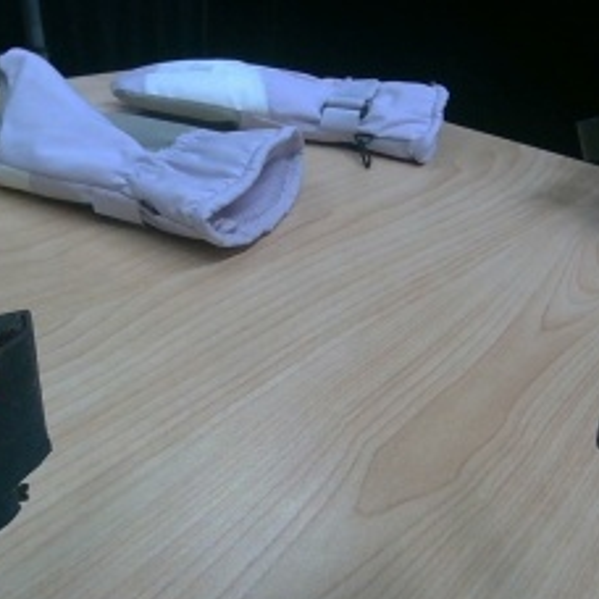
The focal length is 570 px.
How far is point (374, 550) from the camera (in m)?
0.15
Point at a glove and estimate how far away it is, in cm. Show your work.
Position in the image: (374, 114)
Endpoints: (113, 90), (436, 128)
Size in pixels = √((436 - 113)² + (128 - 90)²) = 325 px
Real size ≈ 23.5 cm
Distance = focal length · real size / size in pixels = 570 · 23.5 / 325 = 41.2 cm
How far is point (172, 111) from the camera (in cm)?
41.7
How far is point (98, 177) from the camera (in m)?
0.27
